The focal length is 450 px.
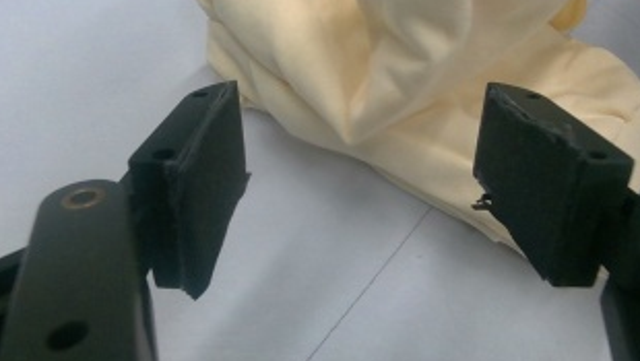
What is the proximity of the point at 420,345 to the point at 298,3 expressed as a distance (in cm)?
13.3

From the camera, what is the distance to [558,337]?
0.583 ft

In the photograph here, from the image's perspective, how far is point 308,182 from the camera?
0.191 metres

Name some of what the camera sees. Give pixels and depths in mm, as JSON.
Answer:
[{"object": "folded cloth", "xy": [409, 67], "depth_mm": 128}]

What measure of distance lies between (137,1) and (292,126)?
11.1 centimetres

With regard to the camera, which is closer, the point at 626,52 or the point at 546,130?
the point at 546,130

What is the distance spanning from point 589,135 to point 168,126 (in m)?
0.082

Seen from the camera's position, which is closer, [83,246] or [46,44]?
[83,246]

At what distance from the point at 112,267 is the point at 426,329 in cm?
13.7

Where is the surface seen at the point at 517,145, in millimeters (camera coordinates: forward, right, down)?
(95, 42, -8)

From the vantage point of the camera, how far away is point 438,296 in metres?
0.178

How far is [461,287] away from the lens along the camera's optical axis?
0.595 ft

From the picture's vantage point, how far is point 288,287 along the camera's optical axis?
171 millimetres

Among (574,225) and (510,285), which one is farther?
(510,285)

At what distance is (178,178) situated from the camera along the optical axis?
0.078 m

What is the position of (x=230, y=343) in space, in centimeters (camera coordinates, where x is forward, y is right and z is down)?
(16.0, -3.1, 5.7)

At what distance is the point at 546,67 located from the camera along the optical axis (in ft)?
0.660

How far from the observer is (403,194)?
0.641ft
